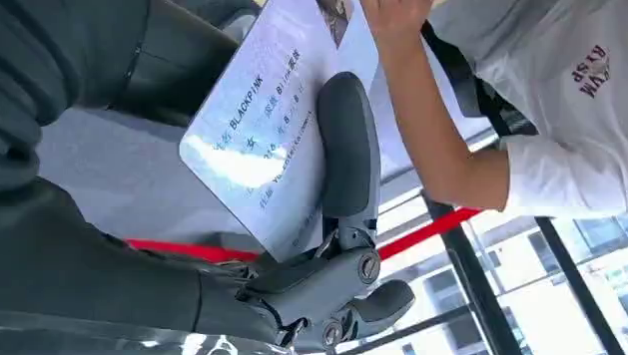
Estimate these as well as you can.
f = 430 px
The spot at column 389, row 155: less than 1000 mm from camera? Answer in JSON.
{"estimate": false}

what is distance of the spot at column 589, row 187 to the camera
In mm, please. Answer in JSON.
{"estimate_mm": 656}

What's the depth of the spot at column 489, row 303 in this frame in mm? Answer in JSON.
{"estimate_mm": 3495}

Say the depth of the spot at column 106, row 222. In mm, please. Answer in JSON.
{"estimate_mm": 2560}

Report the depth value at the spot at column 446, row 161. In mm, please. Answer in JSON.
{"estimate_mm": 652}

What's the depth of the spot at column 535, row 161 in this frame in mm? Answer in JSON.
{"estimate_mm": 664}

At what distance from the camera does the spot at column 404, row 67 appear in mm? Answer in JSON.
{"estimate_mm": 574}

